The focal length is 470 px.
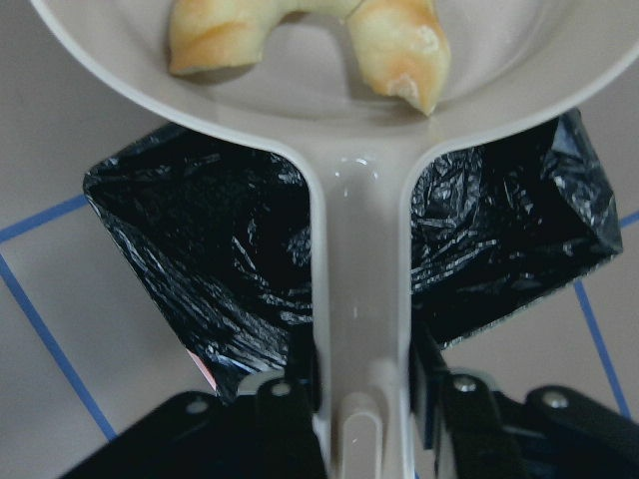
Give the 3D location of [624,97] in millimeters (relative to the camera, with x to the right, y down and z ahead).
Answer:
(283, -135, 443)

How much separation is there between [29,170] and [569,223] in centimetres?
43.5

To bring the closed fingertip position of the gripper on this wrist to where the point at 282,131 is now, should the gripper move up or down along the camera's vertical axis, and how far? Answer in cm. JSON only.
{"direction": "up", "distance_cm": 7.7}

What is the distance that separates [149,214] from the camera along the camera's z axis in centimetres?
32.4

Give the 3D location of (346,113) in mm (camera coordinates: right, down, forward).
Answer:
(8, -53, 200)

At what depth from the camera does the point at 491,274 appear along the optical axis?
36.2 centimetres

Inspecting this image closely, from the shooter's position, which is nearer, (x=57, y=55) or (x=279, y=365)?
(x=279, y=365)

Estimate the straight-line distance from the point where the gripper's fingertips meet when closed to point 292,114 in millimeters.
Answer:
102

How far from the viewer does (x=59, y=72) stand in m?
0.381

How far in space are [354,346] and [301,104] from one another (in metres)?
0.107

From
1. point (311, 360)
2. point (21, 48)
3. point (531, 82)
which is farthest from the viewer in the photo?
point (21, 48)

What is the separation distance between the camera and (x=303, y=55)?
7.84 inches

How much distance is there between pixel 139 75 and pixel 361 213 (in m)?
0.092

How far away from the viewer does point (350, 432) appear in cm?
14.6

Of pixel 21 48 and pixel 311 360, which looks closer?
pixel 311 360

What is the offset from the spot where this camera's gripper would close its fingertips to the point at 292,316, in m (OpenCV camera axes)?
(-0.038, 0.020, 0.190)

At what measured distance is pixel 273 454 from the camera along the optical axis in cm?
8.0

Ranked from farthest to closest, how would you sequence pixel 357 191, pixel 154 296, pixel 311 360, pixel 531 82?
pixel 154 296 > pixel 531 82 > pixel 357 191 > pixel 311 360

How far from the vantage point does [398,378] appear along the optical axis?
0.481 feet

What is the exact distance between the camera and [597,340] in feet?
1.584

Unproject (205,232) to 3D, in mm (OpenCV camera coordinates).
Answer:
(-89, -4, 338)

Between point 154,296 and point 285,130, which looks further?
point 154,296

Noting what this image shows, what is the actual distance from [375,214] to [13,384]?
1.389 feet

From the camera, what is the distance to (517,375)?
0.479 meters

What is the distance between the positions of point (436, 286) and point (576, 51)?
0.223m

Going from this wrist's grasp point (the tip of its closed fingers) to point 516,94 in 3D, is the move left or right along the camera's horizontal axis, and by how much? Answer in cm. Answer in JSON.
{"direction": "right", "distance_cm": 6.1}

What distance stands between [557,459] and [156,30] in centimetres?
19.6
